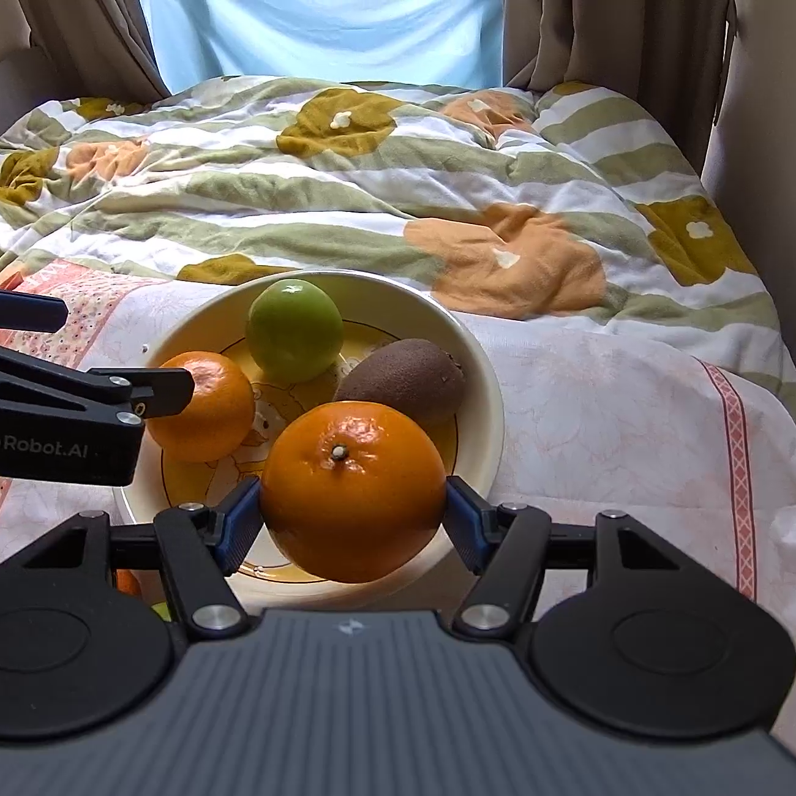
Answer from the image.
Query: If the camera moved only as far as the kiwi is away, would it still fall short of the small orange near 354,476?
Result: no
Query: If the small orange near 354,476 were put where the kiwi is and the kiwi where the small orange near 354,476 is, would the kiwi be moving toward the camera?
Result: yes
